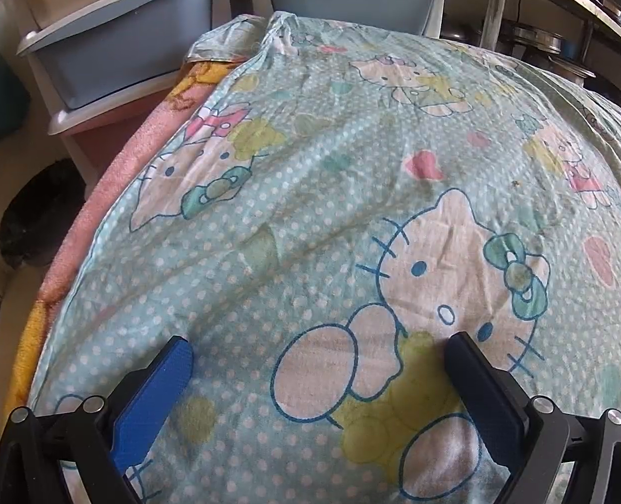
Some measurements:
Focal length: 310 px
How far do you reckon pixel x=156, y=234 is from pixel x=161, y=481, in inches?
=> It's about 4.1in.
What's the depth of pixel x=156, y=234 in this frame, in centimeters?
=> Depth: 13.0cm.
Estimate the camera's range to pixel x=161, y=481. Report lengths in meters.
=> 0.075m, roughly.
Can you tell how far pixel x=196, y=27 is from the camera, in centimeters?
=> Around 32.2cm.
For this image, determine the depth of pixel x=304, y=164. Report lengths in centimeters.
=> About 15.5cm from the camera.
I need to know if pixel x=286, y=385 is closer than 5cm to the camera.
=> no
